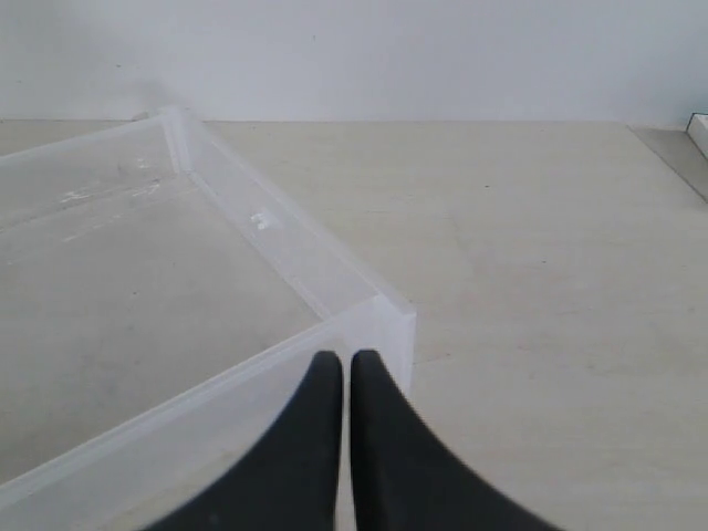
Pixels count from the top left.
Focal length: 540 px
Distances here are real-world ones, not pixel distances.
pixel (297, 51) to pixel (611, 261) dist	392 mm
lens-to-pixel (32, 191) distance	476 mm
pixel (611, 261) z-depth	438 mm
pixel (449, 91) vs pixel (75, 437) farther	pixel (449, 91)
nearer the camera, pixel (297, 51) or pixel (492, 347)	pixel (492, 347)
